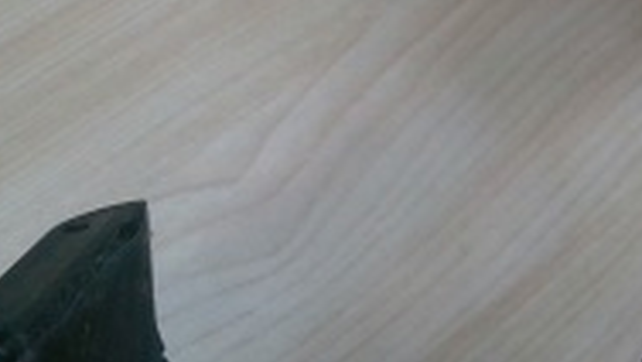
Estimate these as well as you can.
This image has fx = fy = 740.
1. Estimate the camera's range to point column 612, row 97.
21 cm
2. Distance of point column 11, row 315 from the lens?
7 cm
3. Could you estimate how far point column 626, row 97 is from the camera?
21 cm
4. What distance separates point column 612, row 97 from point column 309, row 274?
10 cm
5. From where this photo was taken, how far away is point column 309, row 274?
20 cm
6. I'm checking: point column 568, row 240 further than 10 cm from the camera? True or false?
true
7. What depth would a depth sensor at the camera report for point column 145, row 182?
22 cm
